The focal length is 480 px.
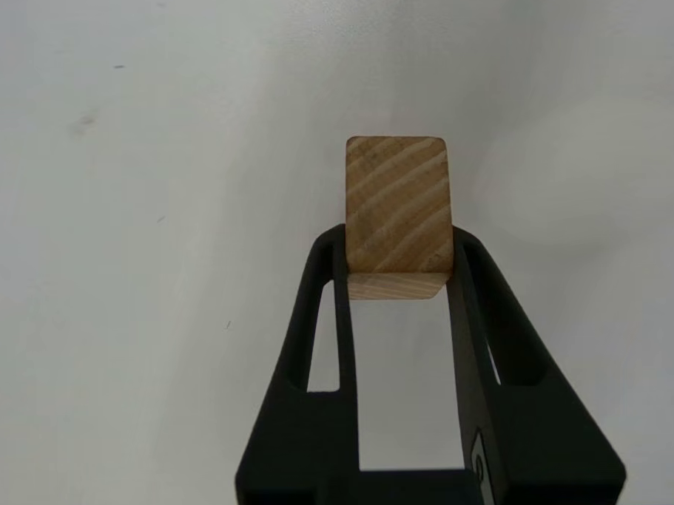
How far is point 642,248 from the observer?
16.2 cm

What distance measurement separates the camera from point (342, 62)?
149 mm

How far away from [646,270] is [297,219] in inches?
5.01

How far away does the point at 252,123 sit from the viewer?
0.161 meters

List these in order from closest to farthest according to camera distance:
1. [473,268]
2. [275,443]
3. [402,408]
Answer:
1. [275,443]
2. [473,268]
3. [402,408]

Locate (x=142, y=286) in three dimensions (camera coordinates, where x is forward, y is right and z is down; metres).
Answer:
(0.197, -0.078, 0.014)

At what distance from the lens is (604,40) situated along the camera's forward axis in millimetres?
136

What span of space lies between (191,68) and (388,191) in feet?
0.270

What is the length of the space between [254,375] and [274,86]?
0.122 metres

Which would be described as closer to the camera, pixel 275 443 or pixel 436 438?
pixel 275 443

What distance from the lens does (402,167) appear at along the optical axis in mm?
119

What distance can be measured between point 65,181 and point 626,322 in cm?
21.6

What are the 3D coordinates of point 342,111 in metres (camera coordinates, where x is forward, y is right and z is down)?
(0.155, 0.002, -0.046)

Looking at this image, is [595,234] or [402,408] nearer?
[595,234]

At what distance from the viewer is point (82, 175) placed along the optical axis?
17.8 centimetres

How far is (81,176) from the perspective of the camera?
0.584 ft

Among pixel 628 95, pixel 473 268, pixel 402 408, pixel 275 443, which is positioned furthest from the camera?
pixel 402 408

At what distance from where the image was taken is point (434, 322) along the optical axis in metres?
0.186

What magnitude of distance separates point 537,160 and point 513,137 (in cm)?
1.2

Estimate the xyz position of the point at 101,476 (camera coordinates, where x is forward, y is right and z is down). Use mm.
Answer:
(255, -124, 119)

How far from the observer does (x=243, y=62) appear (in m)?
0.153

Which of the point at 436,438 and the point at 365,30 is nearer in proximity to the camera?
the point at 365,30

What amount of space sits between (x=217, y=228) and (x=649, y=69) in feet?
0.495
